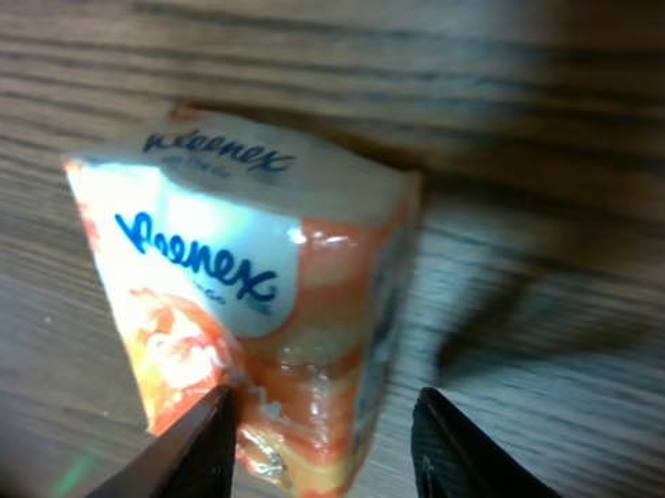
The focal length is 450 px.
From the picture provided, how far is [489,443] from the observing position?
0.07m

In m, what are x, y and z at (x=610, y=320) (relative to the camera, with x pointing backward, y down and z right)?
(-0.079, 0.012, 0.048)

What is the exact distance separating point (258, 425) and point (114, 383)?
9.9cm

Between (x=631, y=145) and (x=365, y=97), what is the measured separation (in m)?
0.04

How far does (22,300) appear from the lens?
15.7 cm

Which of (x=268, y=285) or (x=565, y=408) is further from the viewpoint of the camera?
(x=565, y=408)

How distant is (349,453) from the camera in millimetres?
92

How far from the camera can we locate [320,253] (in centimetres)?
6.5

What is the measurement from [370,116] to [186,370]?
6.0 cm

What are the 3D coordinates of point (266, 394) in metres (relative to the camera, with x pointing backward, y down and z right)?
(-0.085, 0.028, -0.012)

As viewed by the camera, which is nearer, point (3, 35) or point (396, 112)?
point (396, 112)

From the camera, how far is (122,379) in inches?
6.30

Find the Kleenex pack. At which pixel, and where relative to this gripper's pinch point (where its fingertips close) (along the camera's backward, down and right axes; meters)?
(258, 278), offset (0.026, -0.030, -0.009)

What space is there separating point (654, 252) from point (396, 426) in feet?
0.24

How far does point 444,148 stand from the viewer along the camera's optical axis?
7.4 centimetres

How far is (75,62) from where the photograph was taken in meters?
0.09

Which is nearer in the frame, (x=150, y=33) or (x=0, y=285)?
(x=150, y=33)

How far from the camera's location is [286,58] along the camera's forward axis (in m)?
0.08

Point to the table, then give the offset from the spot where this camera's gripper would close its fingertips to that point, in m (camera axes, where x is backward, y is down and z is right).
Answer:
[575,166], offset (0.027, -0.047, 0.039)
